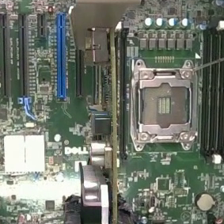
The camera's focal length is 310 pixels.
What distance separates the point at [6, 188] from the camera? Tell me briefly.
Roughly 34.3 cm.

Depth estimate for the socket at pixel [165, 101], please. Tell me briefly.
Somewhere near 36.0 cm.

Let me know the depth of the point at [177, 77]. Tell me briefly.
Somewhere near 35.9 cm.

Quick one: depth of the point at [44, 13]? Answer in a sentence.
I'd say 33.6 cm.

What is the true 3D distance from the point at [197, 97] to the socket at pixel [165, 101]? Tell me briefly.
About 3.7 cm apart.

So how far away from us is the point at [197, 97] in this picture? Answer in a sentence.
It's roughly 36.6 cm from the lens.

